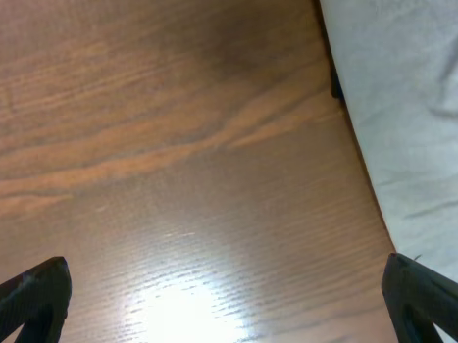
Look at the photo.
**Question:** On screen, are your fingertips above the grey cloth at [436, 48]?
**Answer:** No

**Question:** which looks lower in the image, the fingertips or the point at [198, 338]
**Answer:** The point at [198, 338]

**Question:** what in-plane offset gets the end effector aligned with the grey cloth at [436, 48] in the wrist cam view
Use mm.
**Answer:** 153 millimetres right, then 54 millimetres up

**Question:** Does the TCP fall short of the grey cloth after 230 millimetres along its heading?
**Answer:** No

